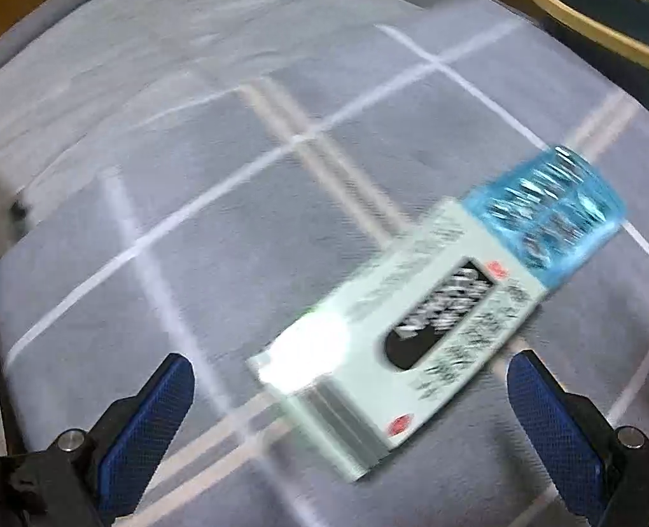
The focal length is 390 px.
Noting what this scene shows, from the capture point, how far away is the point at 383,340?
6.57 inches

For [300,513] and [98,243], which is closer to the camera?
[300,513]

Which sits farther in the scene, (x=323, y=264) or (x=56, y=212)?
(x=56, y=212)

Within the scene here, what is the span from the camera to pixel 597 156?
0.716ft

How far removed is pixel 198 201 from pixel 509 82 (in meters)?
0.24

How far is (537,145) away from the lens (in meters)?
0.23

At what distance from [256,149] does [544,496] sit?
10.11 inches

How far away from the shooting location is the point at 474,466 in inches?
6.06

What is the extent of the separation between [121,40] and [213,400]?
930 millimetres

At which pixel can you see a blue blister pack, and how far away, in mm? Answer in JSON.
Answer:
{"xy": [550, 215], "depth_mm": 195}

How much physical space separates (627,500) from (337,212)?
193 mm

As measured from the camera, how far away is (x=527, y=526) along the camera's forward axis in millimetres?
137

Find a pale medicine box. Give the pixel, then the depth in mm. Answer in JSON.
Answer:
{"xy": [403, 342], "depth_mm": 166}

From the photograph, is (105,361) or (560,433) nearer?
(560,433)

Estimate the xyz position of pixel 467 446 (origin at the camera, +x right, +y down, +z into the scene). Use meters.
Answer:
(0.065, 0.085, 0.159)

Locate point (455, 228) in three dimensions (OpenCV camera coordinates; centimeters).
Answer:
(6.3, -1.7, 18.3)

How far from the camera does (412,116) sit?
0.24 meters

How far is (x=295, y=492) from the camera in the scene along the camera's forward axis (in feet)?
0.51

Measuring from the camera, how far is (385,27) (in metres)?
0.29
